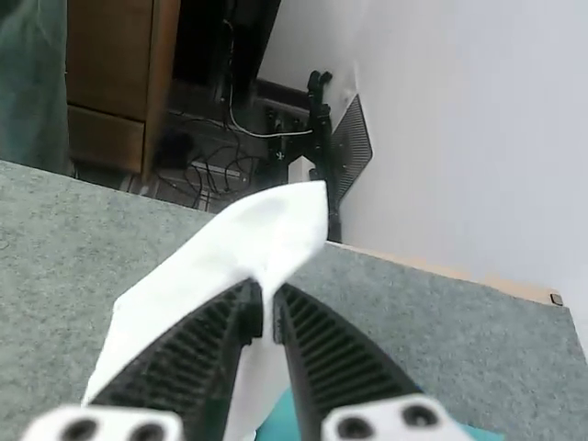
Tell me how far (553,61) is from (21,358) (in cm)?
71.2

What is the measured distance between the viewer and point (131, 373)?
0.087 metres

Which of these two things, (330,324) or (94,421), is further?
(330,324)

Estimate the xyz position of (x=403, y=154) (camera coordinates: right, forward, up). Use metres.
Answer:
(0.254, 0.925, 0.133)

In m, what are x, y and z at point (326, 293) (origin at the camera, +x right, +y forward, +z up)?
(0.035, 0.389, -0.073)

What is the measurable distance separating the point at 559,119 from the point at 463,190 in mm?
184

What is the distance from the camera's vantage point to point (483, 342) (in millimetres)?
413

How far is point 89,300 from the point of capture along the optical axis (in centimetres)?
32.2

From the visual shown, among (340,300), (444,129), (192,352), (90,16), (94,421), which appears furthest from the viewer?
(90,16)

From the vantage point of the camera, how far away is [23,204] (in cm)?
34.6

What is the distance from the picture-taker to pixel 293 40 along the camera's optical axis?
1475mm

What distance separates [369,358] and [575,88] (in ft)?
2.002

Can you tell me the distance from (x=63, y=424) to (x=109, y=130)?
4.124 ft

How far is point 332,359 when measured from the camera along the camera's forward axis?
94 mm

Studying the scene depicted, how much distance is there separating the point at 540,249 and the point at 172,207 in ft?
1.502

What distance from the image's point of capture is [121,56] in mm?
1045

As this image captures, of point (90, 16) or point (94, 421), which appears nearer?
point (94, 421)

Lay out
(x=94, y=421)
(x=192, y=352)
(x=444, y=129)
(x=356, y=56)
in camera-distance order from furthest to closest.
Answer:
(x=356, y=56) → (x=444, y=129) → (x=192, y=352) → (x=94, y=421)

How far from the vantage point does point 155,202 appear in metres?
0.385

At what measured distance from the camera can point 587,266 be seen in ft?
1.555

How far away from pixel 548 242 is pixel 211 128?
1.224 metres

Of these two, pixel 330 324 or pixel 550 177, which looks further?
pixel 550 177

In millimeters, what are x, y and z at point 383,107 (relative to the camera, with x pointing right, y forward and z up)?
(243, 1074, 275)
